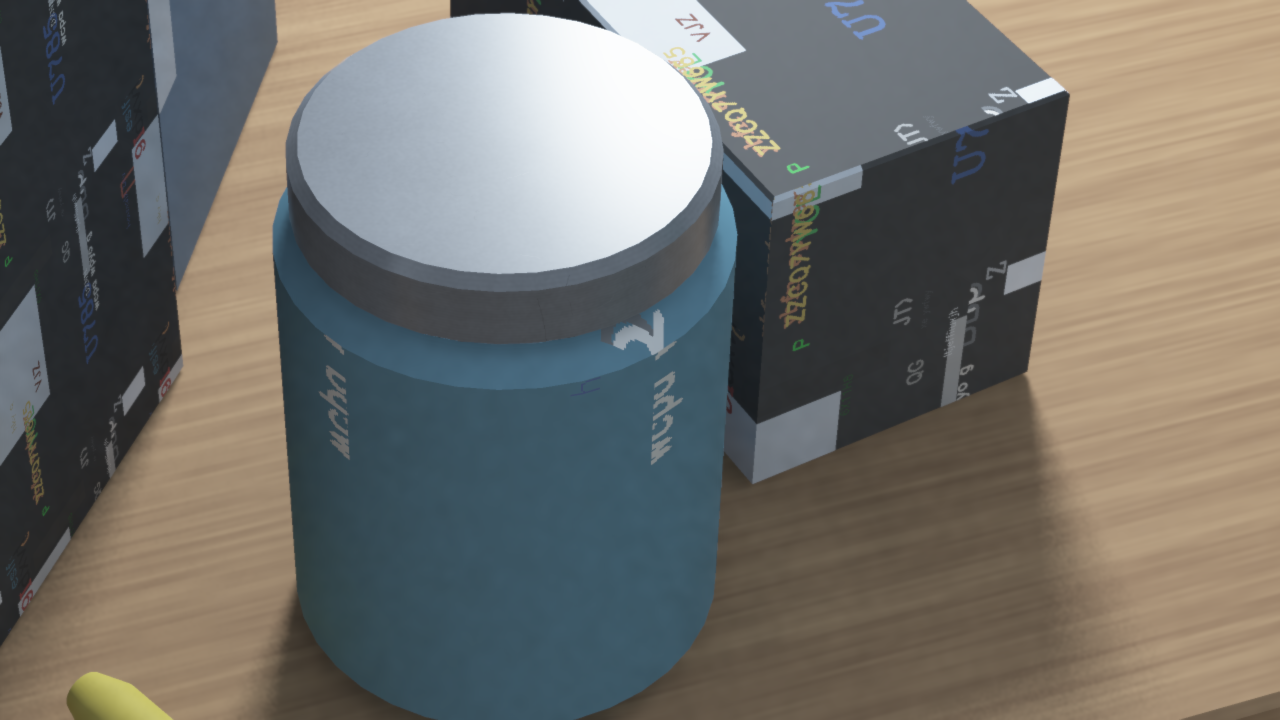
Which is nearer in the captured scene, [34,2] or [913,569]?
[34,2]

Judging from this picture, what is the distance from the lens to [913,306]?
589mm

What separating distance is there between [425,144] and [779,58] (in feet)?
0.335

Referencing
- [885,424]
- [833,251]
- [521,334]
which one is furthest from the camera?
[885,424]

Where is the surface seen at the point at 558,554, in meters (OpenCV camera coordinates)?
(-0.014, 0.033, 0.515)

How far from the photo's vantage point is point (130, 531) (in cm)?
58.5

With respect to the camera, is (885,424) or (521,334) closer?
(521,334)

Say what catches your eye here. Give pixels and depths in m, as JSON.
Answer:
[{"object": "box", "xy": [860, 202], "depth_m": 0.562}]

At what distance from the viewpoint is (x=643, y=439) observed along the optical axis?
50.6 centimetres

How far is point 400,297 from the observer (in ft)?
1.585

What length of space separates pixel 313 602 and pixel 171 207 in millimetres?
109

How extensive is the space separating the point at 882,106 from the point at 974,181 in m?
0.023

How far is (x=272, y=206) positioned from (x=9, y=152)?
0.143 m

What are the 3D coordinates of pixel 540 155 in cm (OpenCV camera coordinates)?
(-1.6, -3.3, 49.9)

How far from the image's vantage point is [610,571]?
0.523m

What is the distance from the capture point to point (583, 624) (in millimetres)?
529

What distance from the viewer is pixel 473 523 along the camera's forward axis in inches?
20.02

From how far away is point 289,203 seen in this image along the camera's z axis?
502mm
